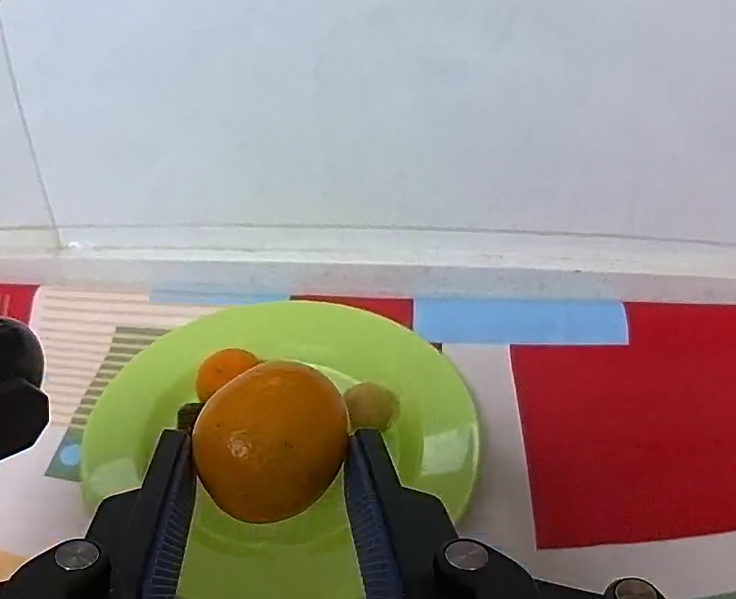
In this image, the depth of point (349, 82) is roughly 0.33 metres.
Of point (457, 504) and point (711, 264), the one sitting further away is point (711, 264).
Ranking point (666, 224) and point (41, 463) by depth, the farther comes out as point (666, 224).
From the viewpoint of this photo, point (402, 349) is 0.36 metres away.
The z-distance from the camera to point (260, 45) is 0.32 metres.
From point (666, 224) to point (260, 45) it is 0.30 metres.
